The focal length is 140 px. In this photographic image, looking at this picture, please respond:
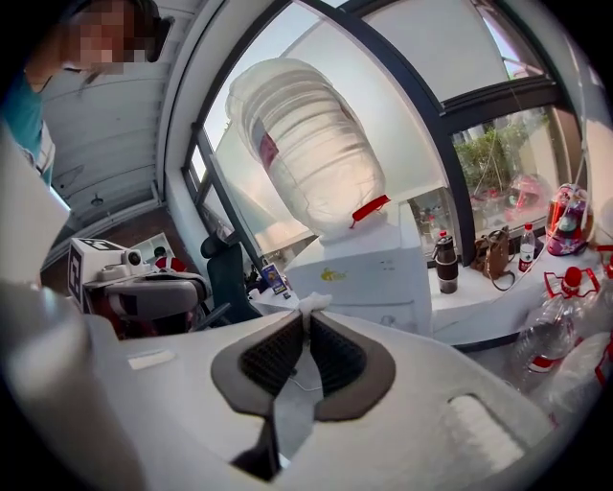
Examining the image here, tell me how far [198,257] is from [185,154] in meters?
1.58

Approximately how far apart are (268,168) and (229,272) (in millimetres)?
935

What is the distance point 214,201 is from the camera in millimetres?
1726

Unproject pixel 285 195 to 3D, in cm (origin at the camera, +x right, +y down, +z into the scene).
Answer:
(-4.4, -9.8, 29.8)

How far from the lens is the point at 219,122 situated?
42.04 inches

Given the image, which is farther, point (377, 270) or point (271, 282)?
point (271, 282)

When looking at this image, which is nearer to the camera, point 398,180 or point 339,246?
point 339,246

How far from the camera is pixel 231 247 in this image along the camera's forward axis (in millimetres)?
1017

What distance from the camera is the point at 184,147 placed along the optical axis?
1416 mm

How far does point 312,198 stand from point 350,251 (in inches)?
4.50

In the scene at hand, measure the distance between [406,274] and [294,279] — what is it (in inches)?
9.15

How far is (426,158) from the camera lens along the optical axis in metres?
0.50

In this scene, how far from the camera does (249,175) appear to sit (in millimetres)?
1142

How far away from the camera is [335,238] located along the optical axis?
0.30 metres

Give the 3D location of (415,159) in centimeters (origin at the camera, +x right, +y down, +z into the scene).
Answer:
(50.5, -38.1, 53.2)

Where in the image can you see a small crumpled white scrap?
(312,303)

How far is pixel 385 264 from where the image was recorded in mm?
196
